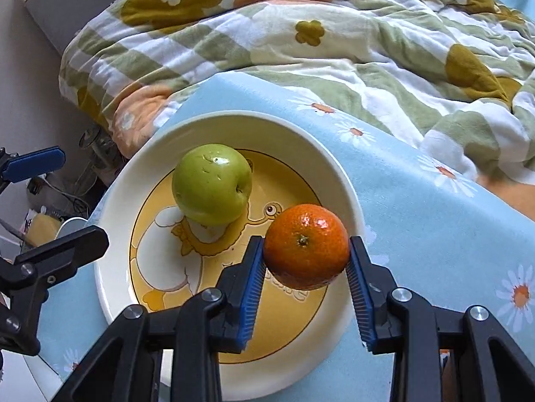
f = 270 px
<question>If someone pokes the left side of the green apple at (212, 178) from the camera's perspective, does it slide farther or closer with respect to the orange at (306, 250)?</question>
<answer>closer</answer>
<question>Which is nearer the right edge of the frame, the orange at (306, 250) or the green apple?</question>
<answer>the orange</answer>
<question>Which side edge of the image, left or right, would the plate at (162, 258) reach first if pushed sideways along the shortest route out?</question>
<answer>left</answer>
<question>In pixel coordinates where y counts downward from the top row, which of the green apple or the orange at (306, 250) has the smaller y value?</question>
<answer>the green apple</answer>
